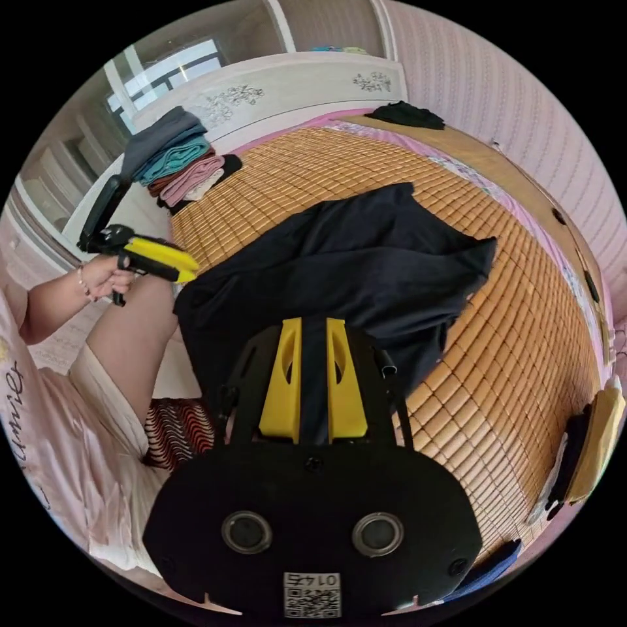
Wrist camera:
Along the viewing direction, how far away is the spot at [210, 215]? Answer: Approximately 0.366 m.
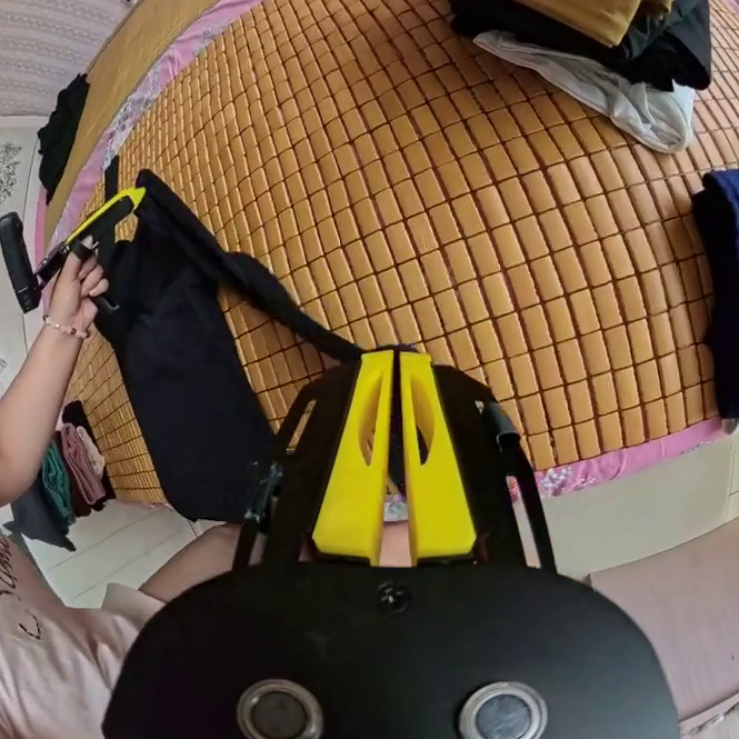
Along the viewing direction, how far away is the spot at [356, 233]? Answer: Approximately 0.276 m.
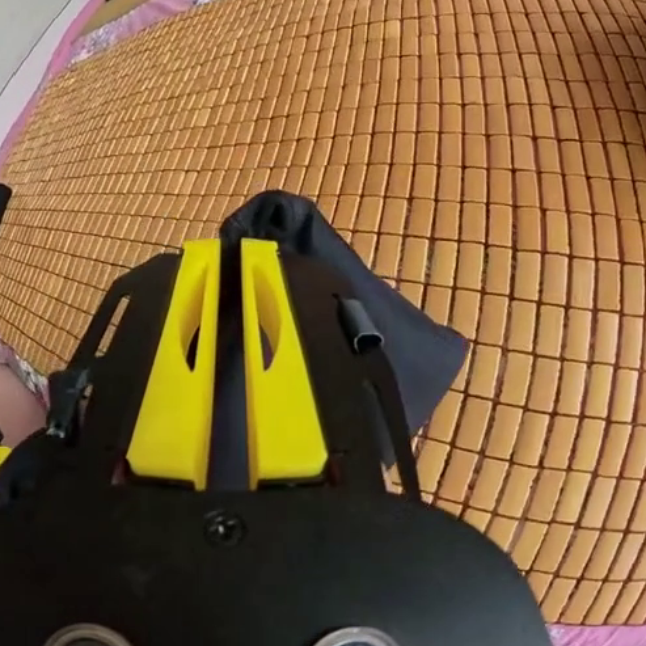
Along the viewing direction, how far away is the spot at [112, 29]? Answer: Approximately 0.640 m.
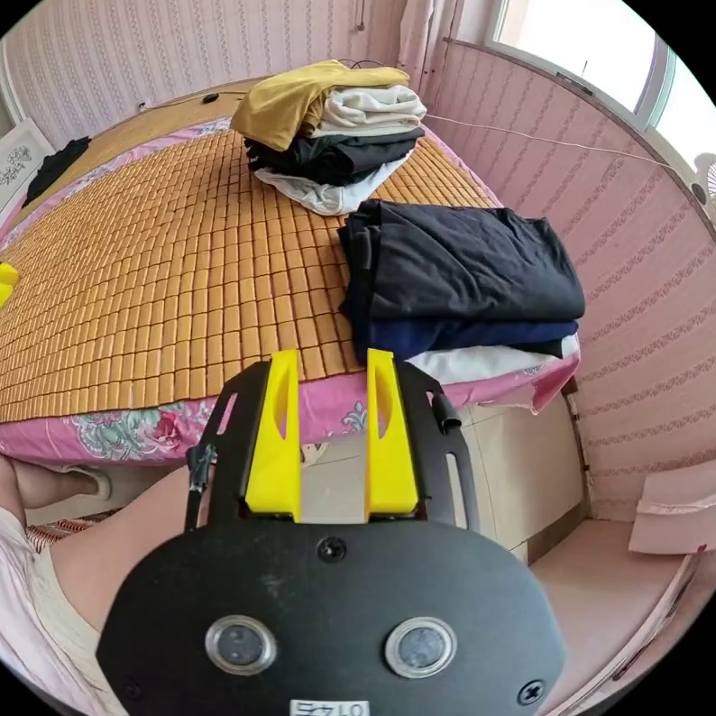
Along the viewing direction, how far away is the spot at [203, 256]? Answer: Approximately 0.297 m.
